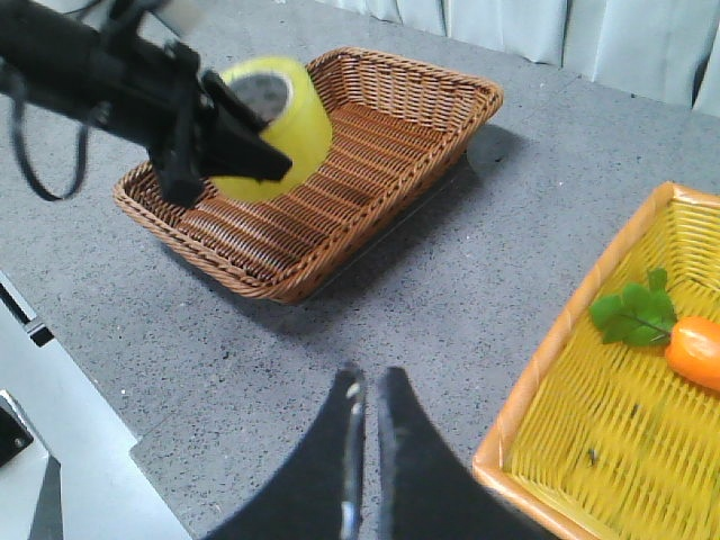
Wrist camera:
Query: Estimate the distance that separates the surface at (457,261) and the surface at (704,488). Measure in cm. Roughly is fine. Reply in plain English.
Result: The surface at (704,488) lies at a distance from the surface at (457,261) of about 24 cm.
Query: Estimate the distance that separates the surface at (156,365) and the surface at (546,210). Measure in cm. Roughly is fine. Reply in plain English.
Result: The surface at (546,210) lies at a distance from the surface at (156,365) of about 37 cm.
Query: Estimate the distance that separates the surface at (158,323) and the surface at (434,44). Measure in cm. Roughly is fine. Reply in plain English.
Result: The surface at (434,44) lies at a distance from the surface at (158,323) of about 54 cm.
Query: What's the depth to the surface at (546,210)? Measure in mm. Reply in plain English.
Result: The range from the camera to the surface at (546,210) is 518 mm.
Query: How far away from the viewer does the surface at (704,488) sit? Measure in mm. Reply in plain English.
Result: The surface at (704,488) has a depth from the camera of 326 mm.
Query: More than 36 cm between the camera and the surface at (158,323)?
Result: Yep
